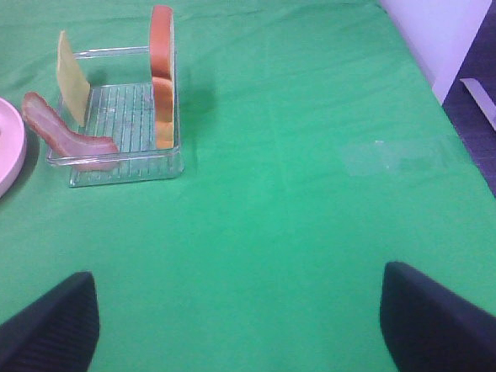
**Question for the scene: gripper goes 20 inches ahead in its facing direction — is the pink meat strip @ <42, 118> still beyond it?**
No

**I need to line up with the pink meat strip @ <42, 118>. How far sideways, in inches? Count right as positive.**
-7.2

